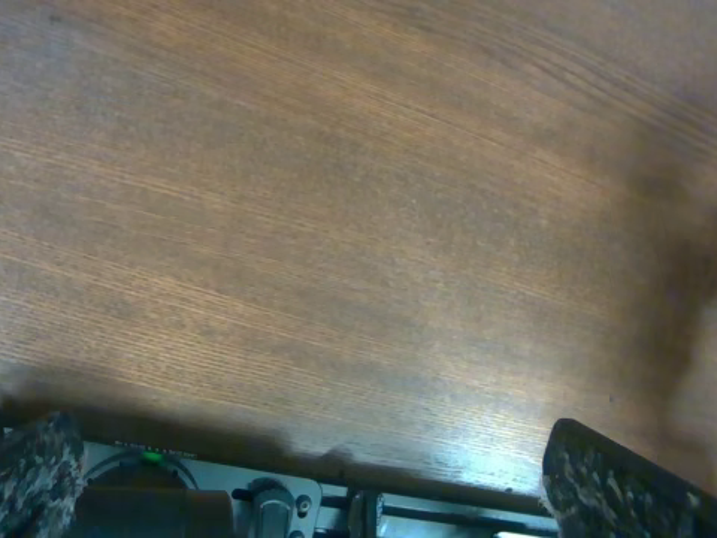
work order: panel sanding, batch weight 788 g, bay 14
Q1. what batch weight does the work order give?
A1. the work order gives a batch weight of 788 g.

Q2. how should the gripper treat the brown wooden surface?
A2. keep the fingertips from pressing or dragging on it so the finish doesn't get scratched.

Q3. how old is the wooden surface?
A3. i can't tell its age from a photo.

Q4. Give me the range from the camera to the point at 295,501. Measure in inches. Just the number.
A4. 11.1

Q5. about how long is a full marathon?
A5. about 42 kilometers

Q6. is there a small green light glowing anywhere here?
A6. yes, there is

